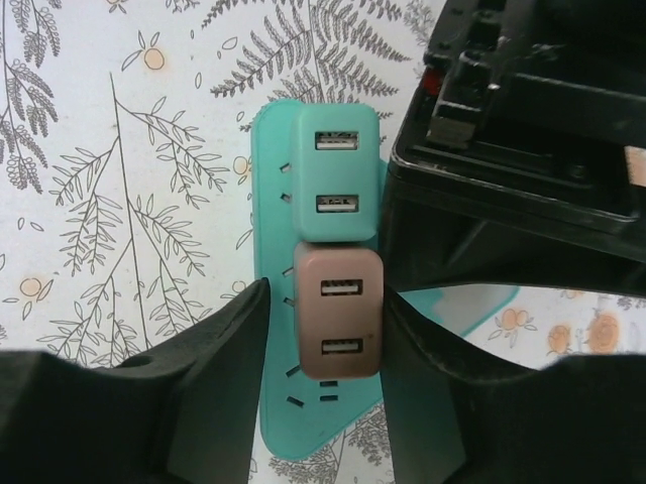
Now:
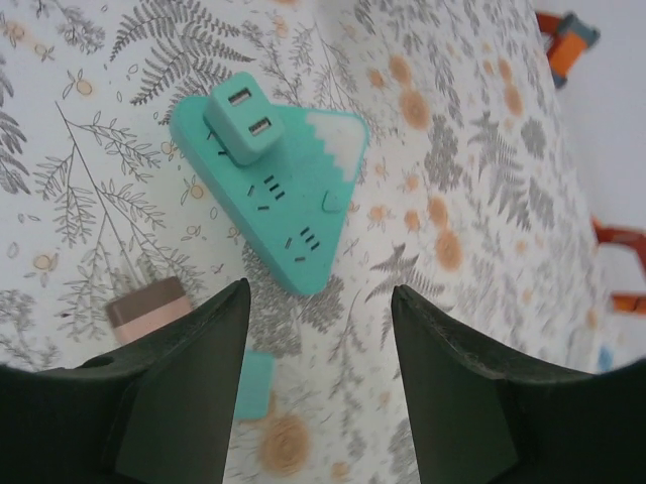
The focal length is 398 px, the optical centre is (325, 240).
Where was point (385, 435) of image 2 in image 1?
out of view
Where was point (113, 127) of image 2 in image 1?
[177, 122]
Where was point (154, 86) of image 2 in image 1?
[252, 73]
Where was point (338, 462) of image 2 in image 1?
out of view
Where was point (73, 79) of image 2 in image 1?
[143, 44]
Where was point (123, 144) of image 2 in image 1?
[183, 149]
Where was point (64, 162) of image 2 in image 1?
[97, 159]
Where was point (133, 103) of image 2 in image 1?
[215, 93]
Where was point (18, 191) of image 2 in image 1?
[28, 186]
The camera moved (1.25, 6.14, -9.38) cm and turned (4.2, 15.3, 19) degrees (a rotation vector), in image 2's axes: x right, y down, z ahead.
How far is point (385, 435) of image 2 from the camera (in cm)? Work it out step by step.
Match in image 1: out of view, so can't triangulate
Depth ≈ 32.6 cm
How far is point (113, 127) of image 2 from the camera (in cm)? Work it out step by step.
Match in image 1: (177, 122)
Lens distortion: small
With the camera's turn undone = (177, 122) rotated by (-4.2, -15.3, -19) degrees = (12, 218)
Disparity in x = 12 - 113 = -101 px
Pixels from centre = 12 - 325 = -313 px
Depth = (focal length × move right - pixels from centre × move ahead) / disparity = (398 × 1.25 - (-313) × (-9.38)) / (-101) = (497.5 - 2935.94) / (-101) = -2438.44 / (-101) = 24.1 cm
